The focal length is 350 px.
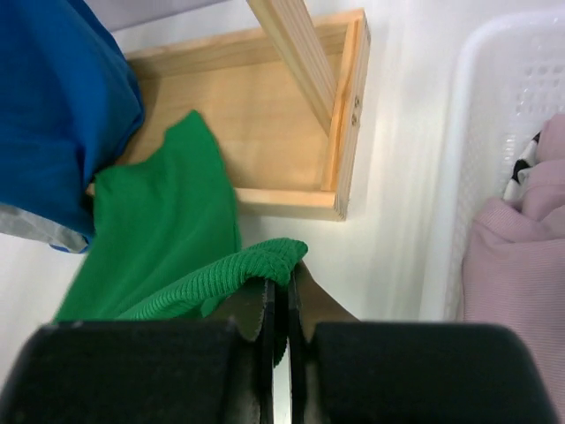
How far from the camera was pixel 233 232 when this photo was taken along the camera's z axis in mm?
377

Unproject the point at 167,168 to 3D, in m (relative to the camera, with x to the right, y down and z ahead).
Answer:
(-0.158, -0.063, 0.460)

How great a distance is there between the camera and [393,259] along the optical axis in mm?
344

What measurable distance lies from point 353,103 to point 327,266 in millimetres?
176

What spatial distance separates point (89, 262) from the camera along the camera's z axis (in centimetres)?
42.2

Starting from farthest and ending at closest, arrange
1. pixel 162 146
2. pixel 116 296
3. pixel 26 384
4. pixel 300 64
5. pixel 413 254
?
pixel 162 146
pixel 116 296
pixel 413 254
pixel 300 64
pixel 26 384

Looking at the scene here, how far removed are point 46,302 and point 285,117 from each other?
1.474ft

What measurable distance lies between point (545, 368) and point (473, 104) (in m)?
0.188

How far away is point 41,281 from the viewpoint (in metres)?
0.534

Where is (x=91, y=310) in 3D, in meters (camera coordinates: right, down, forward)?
(-0.229, 0.111, 0.403)

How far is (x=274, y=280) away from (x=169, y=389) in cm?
7.9

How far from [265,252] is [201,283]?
0.023m

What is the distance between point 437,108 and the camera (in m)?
0.372

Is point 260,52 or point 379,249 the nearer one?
point 379,249

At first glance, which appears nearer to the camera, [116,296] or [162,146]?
[116,296]

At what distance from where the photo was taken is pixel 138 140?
1.754ft

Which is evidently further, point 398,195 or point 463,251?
point 398,195

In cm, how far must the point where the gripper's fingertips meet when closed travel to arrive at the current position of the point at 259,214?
26.3

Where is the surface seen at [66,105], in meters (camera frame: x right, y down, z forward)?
(-0.273, -0.137, 0.425)

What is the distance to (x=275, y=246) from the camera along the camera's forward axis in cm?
12.1

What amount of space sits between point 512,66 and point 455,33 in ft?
0.455

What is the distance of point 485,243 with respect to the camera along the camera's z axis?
9.66 inches

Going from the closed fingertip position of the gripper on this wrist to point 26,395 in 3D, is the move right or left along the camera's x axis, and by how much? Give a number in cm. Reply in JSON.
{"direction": "left", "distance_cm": 2.1}

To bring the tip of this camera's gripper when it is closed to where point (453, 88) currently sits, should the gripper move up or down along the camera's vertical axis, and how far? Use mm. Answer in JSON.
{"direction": "up", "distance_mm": 117}

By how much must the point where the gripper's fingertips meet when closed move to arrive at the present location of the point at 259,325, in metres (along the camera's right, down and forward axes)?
(-0.004, 0.004, -0.076)

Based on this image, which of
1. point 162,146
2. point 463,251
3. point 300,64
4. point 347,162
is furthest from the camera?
point 162,146

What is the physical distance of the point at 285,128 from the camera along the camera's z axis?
433 millimetres
